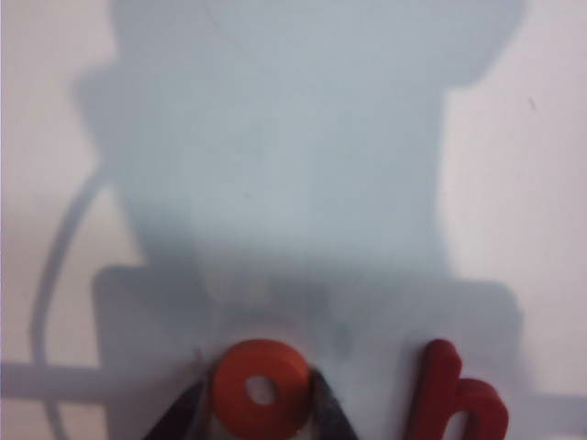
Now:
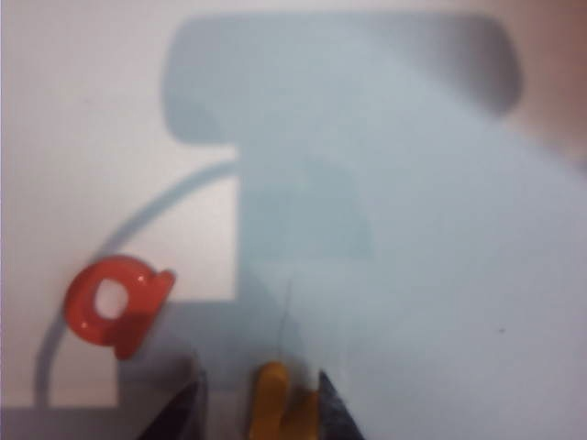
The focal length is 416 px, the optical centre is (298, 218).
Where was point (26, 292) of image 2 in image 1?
out of view
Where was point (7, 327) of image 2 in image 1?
out of view
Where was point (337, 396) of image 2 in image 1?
on the gripper
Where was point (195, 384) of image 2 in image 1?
on the gripper
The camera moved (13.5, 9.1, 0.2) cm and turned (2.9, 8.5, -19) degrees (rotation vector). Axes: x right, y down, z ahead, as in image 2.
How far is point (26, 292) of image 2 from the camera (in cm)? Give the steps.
Match in image 1: out of view, so can't triangulate
Estimated depth ~ 10.6 cm
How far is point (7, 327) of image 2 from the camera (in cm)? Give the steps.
Match in image 1: out of view, so can't triangulate
Estimated depth ~ 10.7 cm
